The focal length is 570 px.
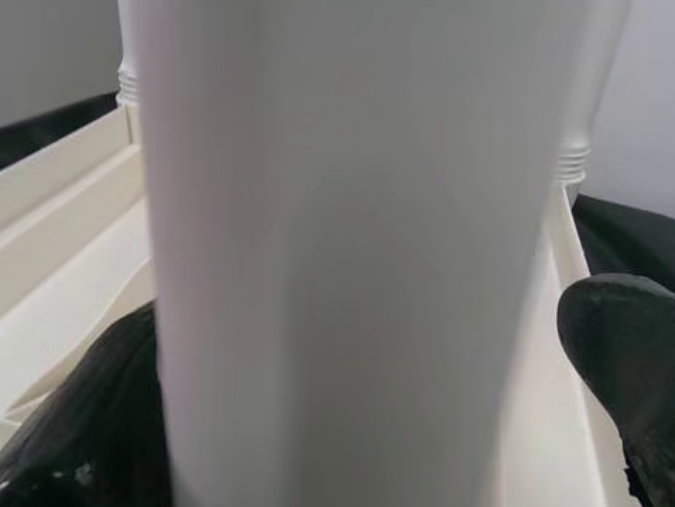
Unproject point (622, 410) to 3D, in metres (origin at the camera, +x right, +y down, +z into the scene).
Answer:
(0.041, 0.022, 0.081)

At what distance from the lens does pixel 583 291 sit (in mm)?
92

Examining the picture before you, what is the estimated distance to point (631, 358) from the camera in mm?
79

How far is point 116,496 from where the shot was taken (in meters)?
0.07

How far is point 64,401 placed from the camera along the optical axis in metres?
0.07

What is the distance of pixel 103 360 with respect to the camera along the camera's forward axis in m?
0.07

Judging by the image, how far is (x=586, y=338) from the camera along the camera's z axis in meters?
0.09

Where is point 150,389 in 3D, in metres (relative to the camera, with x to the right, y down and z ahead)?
(-0.023, 0.016, 0.070)

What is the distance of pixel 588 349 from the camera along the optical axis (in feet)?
0.29

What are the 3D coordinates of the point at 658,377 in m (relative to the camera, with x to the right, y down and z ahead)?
(0.041, 0.016, 0.072)

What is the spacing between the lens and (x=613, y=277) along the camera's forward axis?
91 mm

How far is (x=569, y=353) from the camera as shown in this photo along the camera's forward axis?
9.6 centimetres

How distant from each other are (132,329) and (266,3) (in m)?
0.04

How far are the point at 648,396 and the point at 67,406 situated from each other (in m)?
0.07

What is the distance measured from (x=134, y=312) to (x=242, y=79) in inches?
1.59
